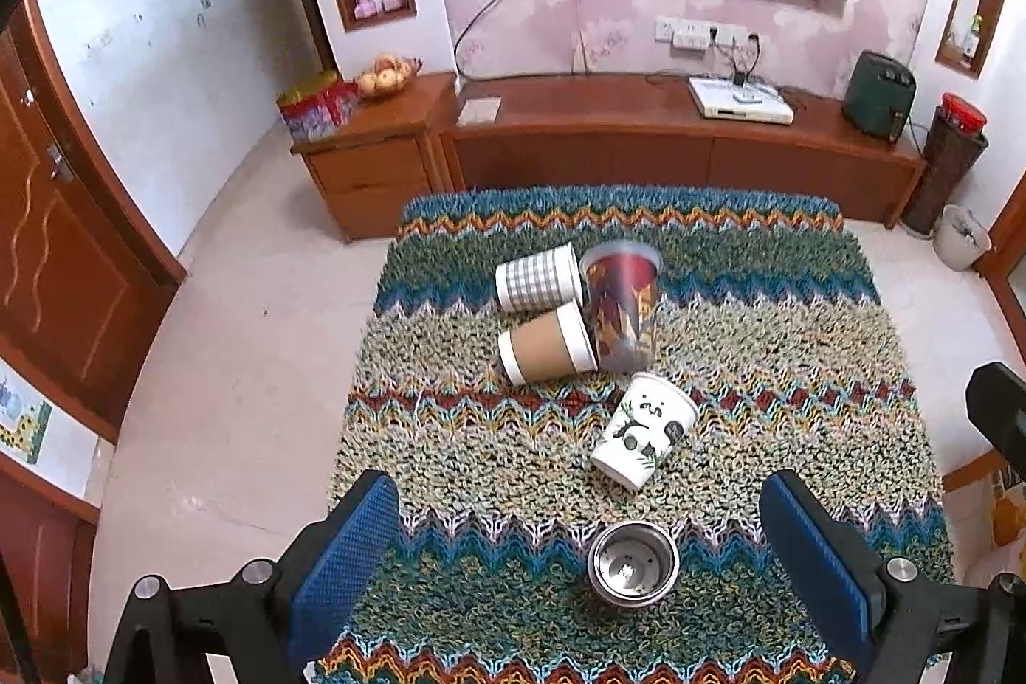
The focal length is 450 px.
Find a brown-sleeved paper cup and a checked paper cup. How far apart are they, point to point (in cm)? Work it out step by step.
Brown-sleeved paper cup: at (548, 342), depth ≈ 41.7 cm
Checked paper cup: at (538, 277), depth ≈ 46.4 cm
Offset across the image ≈ 6.8 cm
Depth offset = 46.4 - 41.7 = 4.7 cm
Total distance = √(offset across the image² + depth offset²) = √(6.8² + 4.7²) = 8.3 cm
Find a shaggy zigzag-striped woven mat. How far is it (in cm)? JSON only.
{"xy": [795, 371], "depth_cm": 45.5}
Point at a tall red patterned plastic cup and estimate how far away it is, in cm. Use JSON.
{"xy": [623, 305], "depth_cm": 42.9}
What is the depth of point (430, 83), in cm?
126.9
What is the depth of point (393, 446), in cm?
43.0
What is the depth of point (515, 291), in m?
0.471
